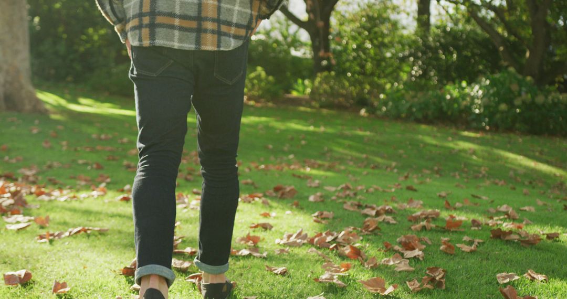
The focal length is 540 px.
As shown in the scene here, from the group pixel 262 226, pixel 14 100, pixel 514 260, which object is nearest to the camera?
pixel 514 260

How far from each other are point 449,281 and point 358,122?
1125 cm

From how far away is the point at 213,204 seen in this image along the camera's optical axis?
2.21 m

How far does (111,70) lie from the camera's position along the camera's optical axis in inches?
795

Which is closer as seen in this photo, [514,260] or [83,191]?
[514,260]

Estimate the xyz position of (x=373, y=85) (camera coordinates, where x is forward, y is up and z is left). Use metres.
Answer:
(16.47, 1.95, -2.72)

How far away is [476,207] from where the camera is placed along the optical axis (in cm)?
494

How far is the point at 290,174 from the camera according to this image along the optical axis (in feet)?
23.9

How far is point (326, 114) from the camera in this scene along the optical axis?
1577cm

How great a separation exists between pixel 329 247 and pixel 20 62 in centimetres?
1075

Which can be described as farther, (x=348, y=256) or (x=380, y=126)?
(x=380, y=126)

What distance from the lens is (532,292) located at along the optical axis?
2490mm

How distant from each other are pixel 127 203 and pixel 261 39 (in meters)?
17.2

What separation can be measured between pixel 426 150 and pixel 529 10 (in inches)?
246

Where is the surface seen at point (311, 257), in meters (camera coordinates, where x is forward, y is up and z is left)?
(3.12, -0.62, -0.16)

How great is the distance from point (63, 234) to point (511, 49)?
14.9 m

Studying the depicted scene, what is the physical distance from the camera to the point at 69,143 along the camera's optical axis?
9273mm

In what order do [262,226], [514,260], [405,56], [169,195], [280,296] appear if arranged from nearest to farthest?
1. [169,195]
2. [280,296]
3. [514,260]
4. [262,226]
5. [405,56]

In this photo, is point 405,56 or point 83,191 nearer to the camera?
point 83,191

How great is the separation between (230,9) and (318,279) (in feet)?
4.56

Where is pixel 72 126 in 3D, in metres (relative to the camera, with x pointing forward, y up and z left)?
(11.04, 0.48, 4.30)

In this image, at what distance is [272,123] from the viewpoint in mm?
13273

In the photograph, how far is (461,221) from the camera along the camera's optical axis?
3811mm
